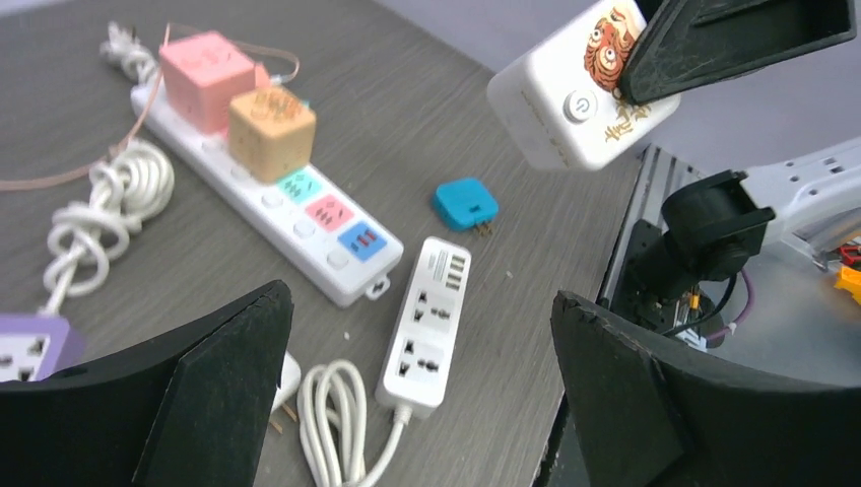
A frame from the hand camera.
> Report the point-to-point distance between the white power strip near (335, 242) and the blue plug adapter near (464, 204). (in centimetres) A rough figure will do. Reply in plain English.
Measured in 3D, the distance from the white power strip near (335, 242) to the blue plug adapter near (464, 204) is 16 cm.
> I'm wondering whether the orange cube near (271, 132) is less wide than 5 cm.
No
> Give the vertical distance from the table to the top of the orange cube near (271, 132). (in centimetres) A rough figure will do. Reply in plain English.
Measured up from the table, the highest point of the orange cube near (271, 132) is at 9 cm.
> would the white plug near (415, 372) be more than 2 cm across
Yes
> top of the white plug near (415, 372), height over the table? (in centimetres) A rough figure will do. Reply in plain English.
Measured up from the table, the highest point of the white plug near (415, 372) is at 3 cm.
